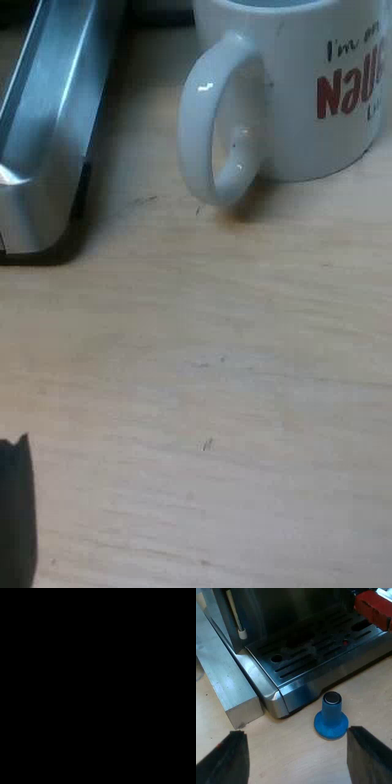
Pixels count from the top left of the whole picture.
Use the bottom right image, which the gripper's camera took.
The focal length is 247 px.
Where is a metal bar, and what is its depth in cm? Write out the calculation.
Pixel: (214, 665)
Endpoints: (200, 662), (226, 648)
Size in the image = √((226 - 200)² + (662 - 648)²) = 30 px
Actual size ≈ 5.0 cm
Distance = focal length · actual size / size in the image = 247 · 5.0 / 30 = 41.2 cm
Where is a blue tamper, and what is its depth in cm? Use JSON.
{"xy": [331, 717], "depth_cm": 33.3}
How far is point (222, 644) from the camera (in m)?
0.443
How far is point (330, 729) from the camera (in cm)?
35.1
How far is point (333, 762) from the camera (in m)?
0.339
